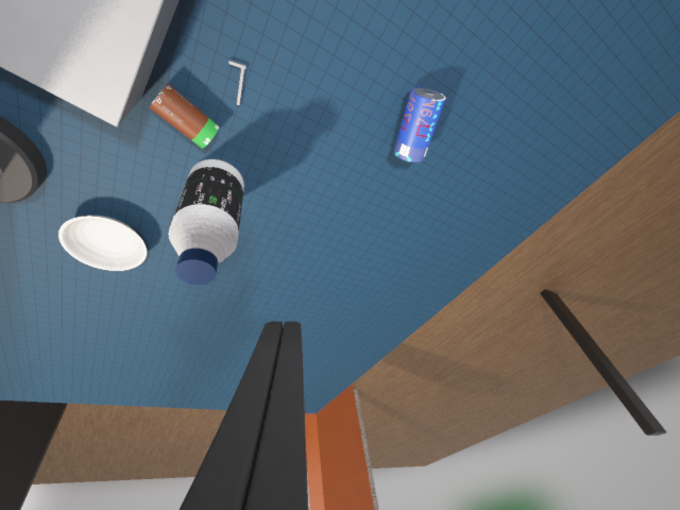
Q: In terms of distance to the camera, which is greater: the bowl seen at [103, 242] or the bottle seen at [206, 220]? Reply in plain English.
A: The bowl.
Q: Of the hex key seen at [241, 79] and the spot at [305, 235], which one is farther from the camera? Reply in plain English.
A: It's the spot at [305, 235].
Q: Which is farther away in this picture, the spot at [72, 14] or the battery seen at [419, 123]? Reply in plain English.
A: That would be the battery seen at [419, 123].
